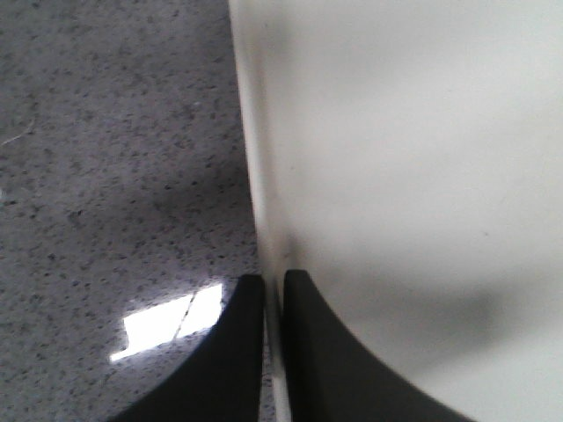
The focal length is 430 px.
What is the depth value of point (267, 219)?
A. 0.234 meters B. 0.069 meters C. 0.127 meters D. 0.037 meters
C

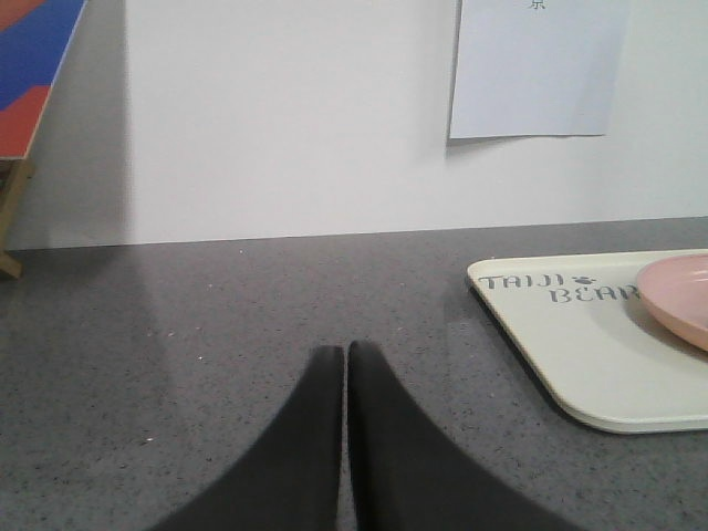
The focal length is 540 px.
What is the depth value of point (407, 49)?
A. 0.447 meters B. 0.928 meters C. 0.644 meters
C

